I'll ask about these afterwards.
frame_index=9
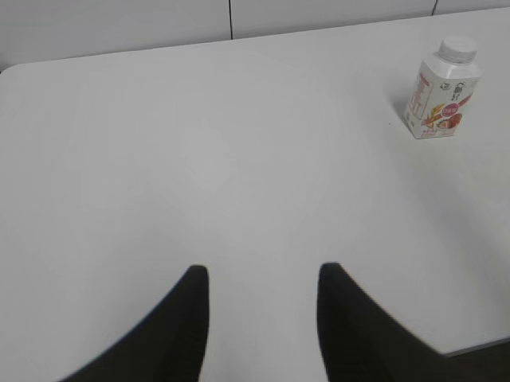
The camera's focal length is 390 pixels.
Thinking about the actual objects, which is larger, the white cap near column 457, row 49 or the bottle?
the bottle
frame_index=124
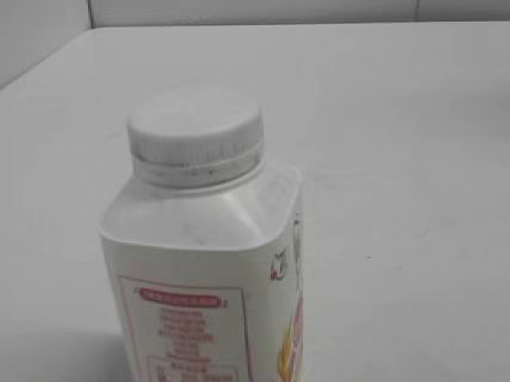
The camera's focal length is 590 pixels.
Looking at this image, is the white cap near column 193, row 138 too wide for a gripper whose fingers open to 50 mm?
no
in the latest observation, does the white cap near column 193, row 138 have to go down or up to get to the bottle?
down
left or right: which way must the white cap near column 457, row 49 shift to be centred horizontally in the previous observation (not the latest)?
left
